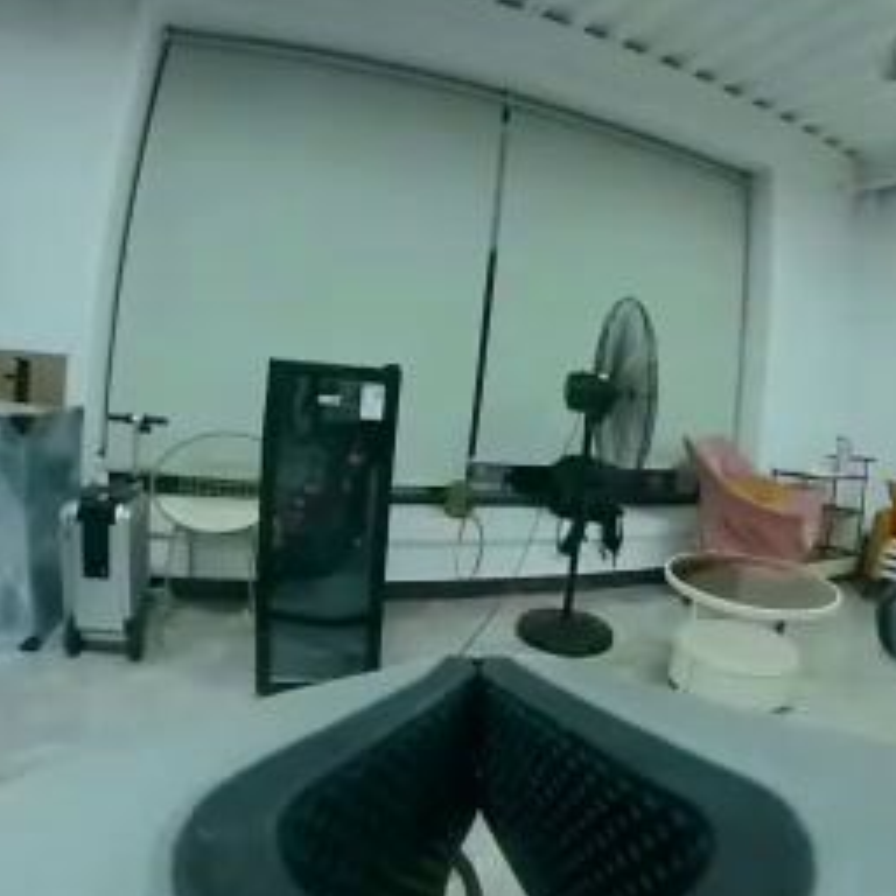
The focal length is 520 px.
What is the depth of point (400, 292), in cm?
260.5
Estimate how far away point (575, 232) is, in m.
2.884
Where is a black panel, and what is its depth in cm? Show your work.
Pixel: (327, 516)
Edge pixels: (258, 525), (387, 534)
Size in the image = √((387 - 258)² + (534 - 525)²) = 129 px
Real size ≈ 38.8 cm
Distance from the camera = focal length · real size / size in the image = 520 · 38.8 / 129 = 156.4 cm
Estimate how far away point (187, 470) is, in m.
2.299
